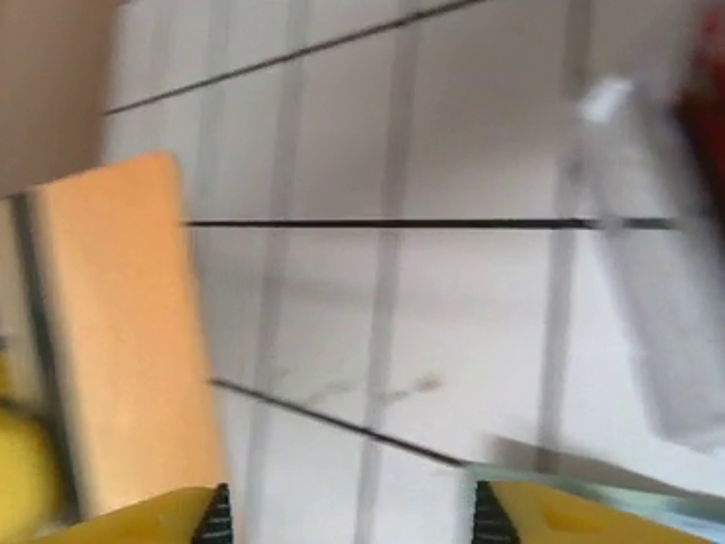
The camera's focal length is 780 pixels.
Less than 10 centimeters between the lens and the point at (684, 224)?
no
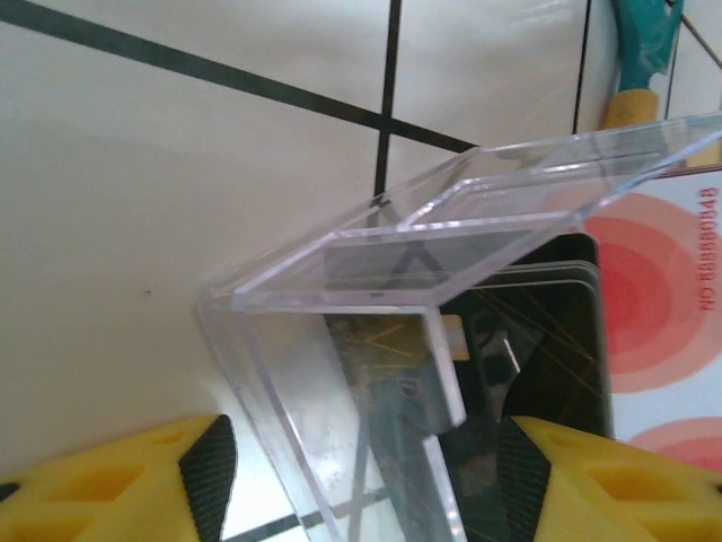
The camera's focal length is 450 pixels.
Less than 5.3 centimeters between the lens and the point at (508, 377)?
no
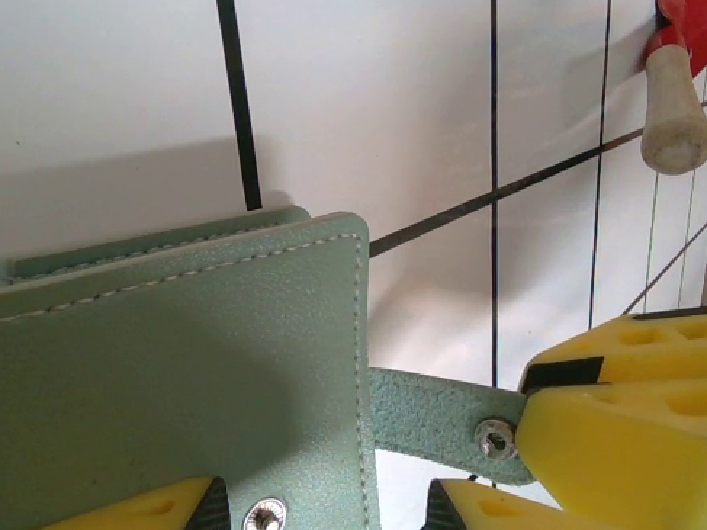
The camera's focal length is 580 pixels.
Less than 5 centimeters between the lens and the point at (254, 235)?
no
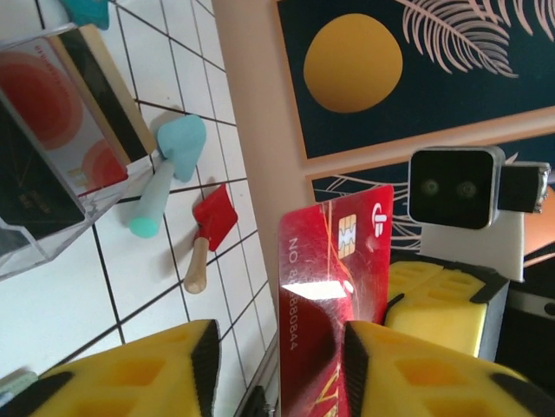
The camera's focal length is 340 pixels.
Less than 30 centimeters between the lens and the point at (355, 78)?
no
